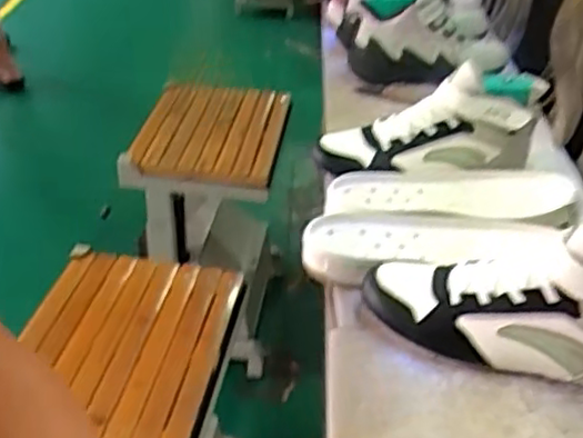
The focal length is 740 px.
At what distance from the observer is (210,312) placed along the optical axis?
1094mm

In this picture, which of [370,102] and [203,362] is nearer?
[203,362]

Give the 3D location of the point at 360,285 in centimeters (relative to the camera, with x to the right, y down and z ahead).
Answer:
(6.8, 6.5, 73.3)

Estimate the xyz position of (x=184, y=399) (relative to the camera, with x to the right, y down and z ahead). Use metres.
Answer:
(-0.141, 0.239, 0.977)

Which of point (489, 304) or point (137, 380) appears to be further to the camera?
point (137, 380)

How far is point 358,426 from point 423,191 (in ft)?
1.110

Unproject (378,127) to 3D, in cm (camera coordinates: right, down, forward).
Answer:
(10.7, -11.3, 91.8)

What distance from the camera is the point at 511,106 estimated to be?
2.872 feet

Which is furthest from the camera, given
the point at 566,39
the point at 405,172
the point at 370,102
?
the point at 370,102

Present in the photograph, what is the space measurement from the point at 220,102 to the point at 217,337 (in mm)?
736

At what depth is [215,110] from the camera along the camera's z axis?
161.1cm

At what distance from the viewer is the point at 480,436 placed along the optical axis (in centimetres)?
59.6

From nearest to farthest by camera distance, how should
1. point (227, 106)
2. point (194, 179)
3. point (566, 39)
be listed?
point (566, 39) < point (194, 179) < point (227, 106)

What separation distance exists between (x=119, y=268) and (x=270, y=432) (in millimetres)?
561

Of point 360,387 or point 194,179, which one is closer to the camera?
point 360,387

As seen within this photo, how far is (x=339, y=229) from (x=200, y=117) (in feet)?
2.912

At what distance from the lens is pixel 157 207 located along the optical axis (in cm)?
152.7

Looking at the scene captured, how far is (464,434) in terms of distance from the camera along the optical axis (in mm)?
596

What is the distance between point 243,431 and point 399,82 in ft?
2.638

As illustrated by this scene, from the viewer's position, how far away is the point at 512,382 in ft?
2.098

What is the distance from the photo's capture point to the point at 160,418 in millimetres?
919

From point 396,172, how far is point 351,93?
30.8cm

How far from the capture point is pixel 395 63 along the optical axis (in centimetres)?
113.7
